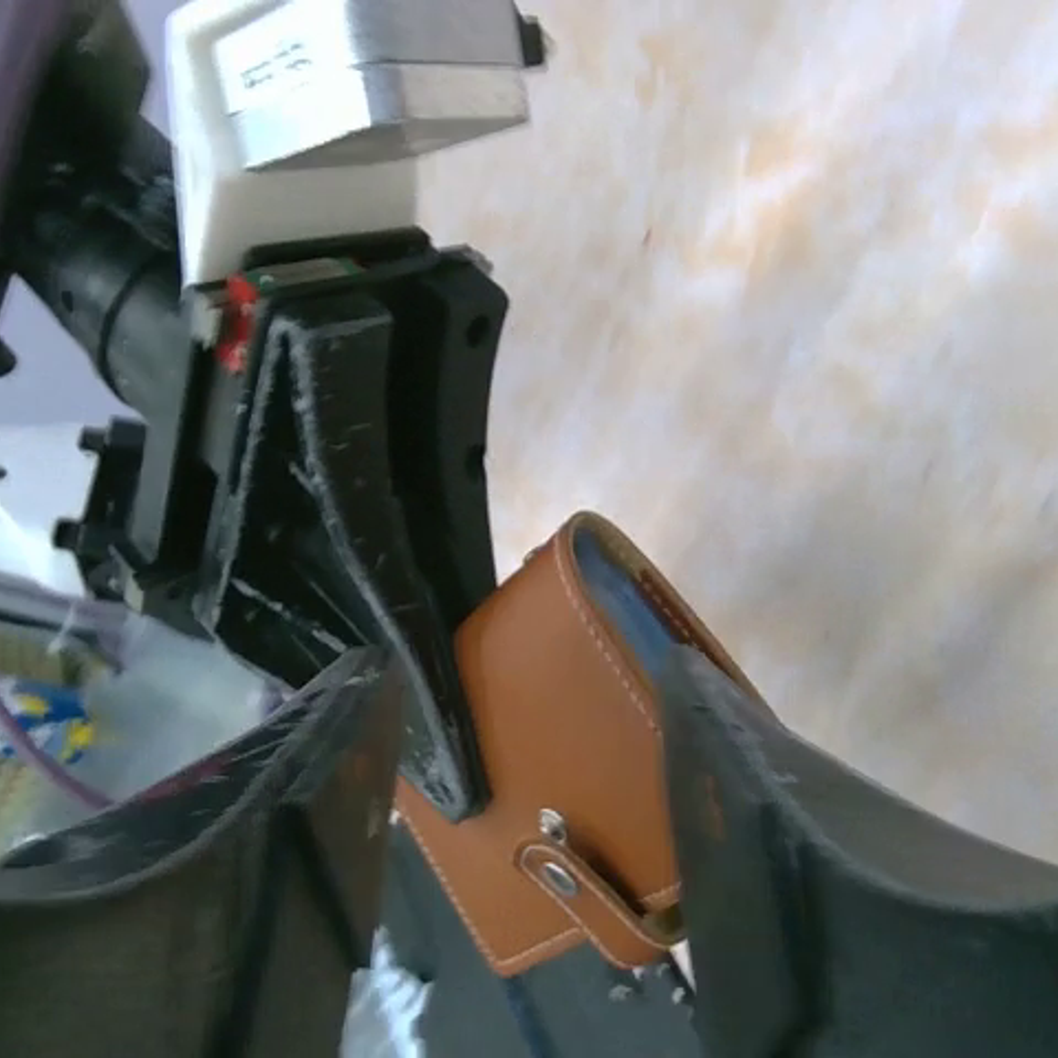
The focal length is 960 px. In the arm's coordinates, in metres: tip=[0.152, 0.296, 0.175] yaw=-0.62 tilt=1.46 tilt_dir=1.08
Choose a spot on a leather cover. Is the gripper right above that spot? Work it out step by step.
Leather cover: pixel (556, 869)
Spot straight below the gripper: (990, 833)
Error right in the picture ≈ -0.055 m
Error up in the picture ≈ -0.015 m
Picture right, in the arm's axes = (cos(yaw), sin(yaw)) = (cos(-0.62), sin(-0.62)) = (0.814, -0.581)
Picture up, in the arm's axes = (-sin(yaw), cos(yaw)) = (0.581, 0.814)
Move = error right × picture right + error up × picture up = -0.055 × (0.814, -0.581) + (-0.015) × (0.581, 0.814) = (-0.053, 0.020) m
New position = tip + move = (0.152, 0.296) + (-0.053, 0.020) = (0.099, 0.316) m
Length of the move = √((-0.053)² + 0.020²) = 0.057 m
Lined up (within 0.02 m)? 0.057 ≥ 0.02, so no
